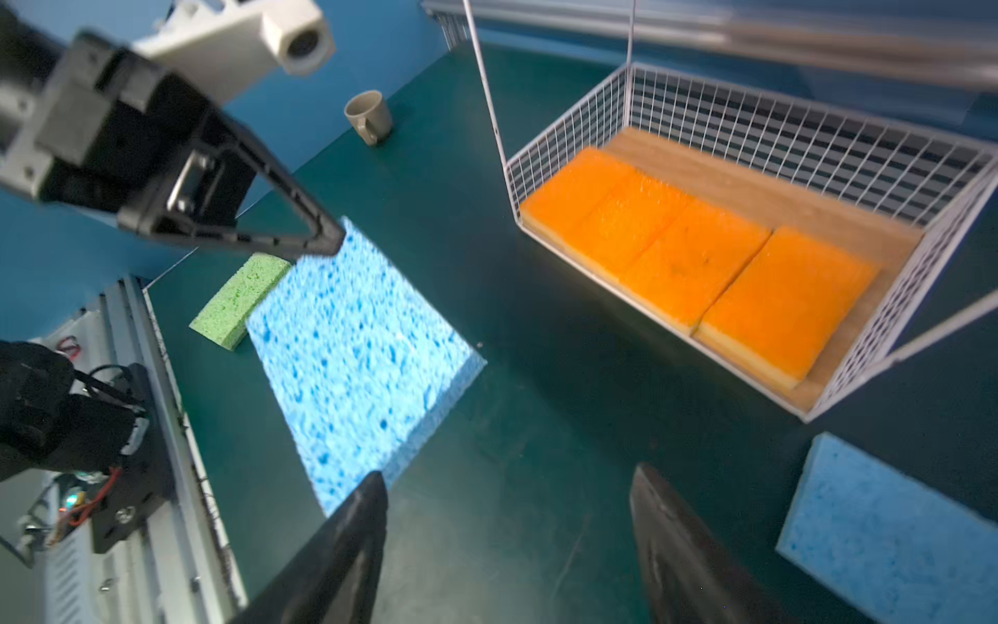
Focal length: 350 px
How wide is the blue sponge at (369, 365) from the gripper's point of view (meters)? About 0.080 meters across.
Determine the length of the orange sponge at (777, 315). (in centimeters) around 11.3 centimeters
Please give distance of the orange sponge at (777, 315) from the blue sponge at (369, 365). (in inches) My estimate is 11.0 inches.
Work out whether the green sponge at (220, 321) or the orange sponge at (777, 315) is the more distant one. The green sponge lies farther out.
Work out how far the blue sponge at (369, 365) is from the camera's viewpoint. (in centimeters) Estimated at 15.2 centimeters.
